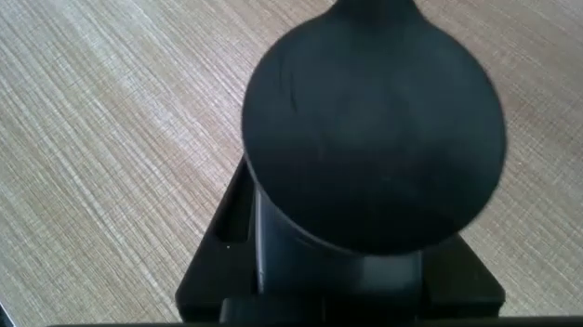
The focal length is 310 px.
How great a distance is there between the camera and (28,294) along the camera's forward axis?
0.159 metres

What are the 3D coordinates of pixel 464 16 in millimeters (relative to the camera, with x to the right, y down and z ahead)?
(116, -99, 203)

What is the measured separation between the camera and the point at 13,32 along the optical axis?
20.5 cm

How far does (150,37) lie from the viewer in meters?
0.202

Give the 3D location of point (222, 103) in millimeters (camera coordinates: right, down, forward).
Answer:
(-43, -37, 188)

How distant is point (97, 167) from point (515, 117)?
0.827 feet

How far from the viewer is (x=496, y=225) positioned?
0.167 meters

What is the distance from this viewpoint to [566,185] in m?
0.173

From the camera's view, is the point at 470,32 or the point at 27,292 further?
the point at 470,32

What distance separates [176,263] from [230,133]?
0.079 metres

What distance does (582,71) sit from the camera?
7.55 inches

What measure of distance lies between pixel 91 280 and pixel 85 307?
1.3 cm

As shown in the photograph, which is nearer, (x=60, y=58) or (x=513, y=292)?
(x=513, y=292)

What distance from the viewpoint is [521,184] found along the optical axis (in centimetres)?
17.3

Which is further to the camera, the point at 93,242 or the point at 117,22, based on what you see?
the point at 117,22

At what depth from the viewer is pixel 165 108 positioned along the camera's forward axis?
0.614 ft

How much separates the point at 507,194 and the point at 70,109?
0.873 feet

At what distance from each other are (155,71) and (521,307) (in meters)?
0.248

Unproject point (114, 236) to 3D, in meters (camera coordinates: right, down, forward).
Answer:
(-0.098, 0.040, 0.166)

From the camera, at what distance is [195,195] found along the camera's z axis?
17.2 centimetres

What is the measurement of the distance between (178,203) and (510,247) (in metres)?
0.184
